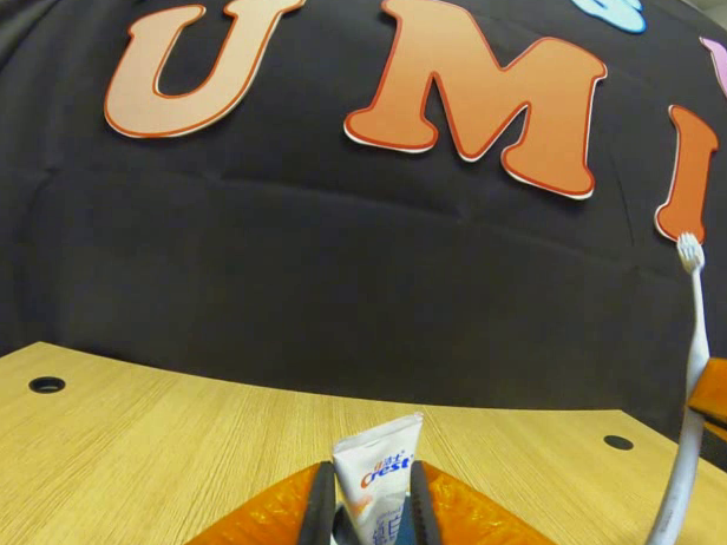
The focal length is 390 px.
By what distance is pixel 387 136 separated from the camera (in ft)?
1.513

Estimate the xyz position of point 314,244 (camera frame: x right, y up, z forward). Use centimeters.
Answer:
(-6.3, 4.1, 48.2)

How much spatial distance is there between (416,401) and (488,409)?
125 millimetres

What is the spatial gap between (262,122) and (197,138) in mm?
92

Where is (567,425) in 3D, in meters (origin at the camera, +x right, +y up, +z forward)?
(0.333, -0.272, 0.501)

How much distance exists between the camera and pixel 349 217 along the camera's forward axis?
0.479 metres

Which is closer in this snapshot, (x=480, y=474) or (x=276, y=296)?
(x=480, y=474)

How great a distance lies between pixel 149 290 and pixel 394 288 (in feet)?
1.140

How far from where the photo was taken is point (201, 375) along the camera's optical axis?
50.4 cm

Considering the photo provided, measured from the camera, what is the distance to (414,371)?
1.705 feet

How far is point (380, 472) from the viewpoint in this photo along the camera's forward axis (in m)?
0.134

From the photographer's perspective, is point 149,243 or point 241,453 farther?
point 149,243

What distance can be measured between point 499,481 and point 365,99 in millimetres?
552

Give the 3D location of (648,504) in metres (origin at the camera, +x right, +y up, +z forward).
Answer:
(0.345, -0.300, 0.269)

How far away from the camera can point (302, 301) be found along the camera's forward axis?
0.494 metres

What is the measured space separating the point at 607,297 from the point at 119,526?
0.709 m

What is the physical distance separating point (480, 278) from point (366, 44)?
41.5 centimetres

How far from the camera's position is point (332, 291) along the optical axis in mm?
494

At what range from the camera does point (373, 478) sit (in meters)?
0.132

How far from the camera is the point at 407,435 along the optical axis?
145 millimetres
